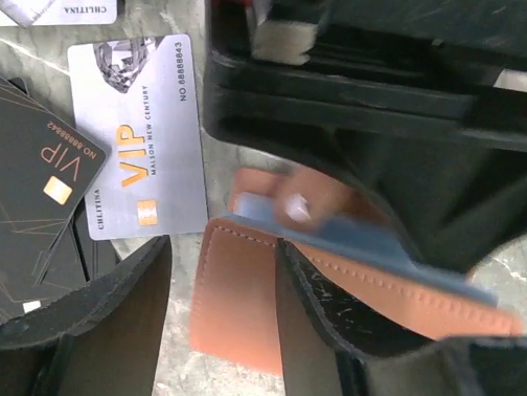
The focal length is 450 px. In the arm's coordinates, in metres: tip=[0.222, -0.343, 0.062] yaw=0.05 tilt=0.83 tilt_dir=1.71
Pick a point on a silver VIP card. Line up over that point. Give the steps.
Silver VIP card: pixel (138, 135)
Spot straight below the gripper: (226, 242)
Offset right in the image ≈ -0.044 m
Offset up in the image ≈ 0.040 m
Image right, in the arm's axes = (cos(yaw), sin(yaw)) = (cos(0.05), sin(0.05)) = (0.999, 0.050)
Image up, in the arm's axes = (-sin(yaw), cos(yaw)) = (-0.050, 0.999)
Move = offset right × image right + offset up × image up = -0.044 × (0.999, 0.050) + 0.040 × (-0.050, 0.999) = (-0.046, 0.038) m
Goal = tip + move = (0.222, -0.343) + (-0.046, 0.038) = (0.176, -0.305) m
Distance to move = √((-0.046)² + 0.038²) = 0.060 m
Lined up to begin with (within 0.02 m)? 0.060 ≥ 0.02, so no
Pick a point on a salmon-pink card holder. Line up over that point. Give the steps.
Salmon-pink card holder: pixel (243, 303)
Spot straight below the gripper: (226, 242)
Offset right in the image ≈ 0.006 m
Offset up in the image ≈ -0.022 m
Image right, in the arm's axes = (cos(yaw), sin(yaw)) = (cos(0.05), sin(0.05)) = (0.999, 0.050)
Image up, in the arm's axes = (-sin(yaw), cos(yaw)) = (-0.050, 0.999)
Move = offset right × image right + offset up × image up = 0.006 × (0.999, 0.050) + (-0.022) × (-0.050, 0.999) = (0.007, -0.022) m
Goal = tip + move = (0.222, -0.343) + (0.007, -0.022) = (0.229, -0.365) m
Distance to move = √(0.007² + (-0.022)²) = 0.023 m
Lined up to begin with (within 0.02 m)? 0.023 ≥ 0.02, so no
